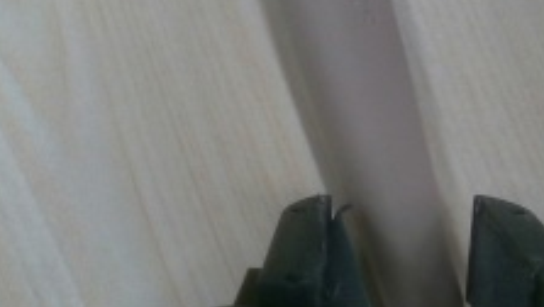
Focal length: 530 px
| the light wood table at 57,130 depth (from camera) | 13.1 cm. |
| farther from viewpoint the surface at 367,257 vs the surface at 296,10 | The surface at 296,10. |
| distance camera to the pale pinkish handle at 374,93 | 11.7 cm. |
| the surface at 440,115 camera range | 12.0 cm. |
